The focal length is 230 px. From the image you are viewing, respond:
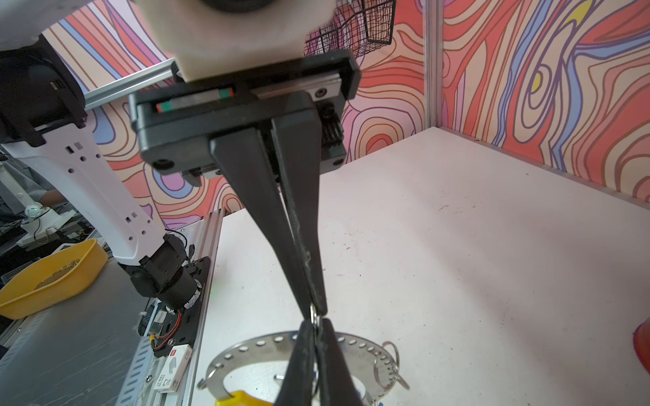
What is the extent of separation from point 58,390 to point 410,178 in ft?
2.586

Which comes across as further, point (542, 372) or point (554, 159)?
point (554, 159)

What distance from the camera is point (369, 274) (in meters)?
0.385

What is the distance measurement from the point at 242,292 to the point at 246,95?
0.419 m

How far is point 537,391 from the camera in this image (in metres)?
0.227

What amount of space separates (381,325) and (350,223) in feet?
0.700

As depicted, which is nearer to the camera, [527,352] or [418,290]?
[527,352]

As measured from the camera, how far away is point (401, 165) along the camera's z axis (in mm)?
607

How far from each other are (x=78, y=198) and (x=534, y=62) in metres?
0.783

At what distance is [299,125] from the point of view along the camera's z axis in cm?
9.2

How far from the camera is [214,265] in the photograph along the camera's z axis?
1.735 feet

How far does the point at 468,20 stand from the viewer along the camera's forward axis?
21.06 inches

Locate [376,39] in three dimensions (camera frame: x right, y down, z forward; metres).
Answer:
(0.152, -0.355, 0.530)

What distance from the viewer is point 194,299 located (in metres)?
0.443

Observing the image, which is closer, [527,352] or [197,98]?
[197,98]

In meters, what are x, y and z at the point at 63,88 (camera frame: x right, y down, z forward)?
(-0.282, -0.122, 0.258)

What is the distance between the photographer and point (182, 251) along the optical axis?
0.412 meters
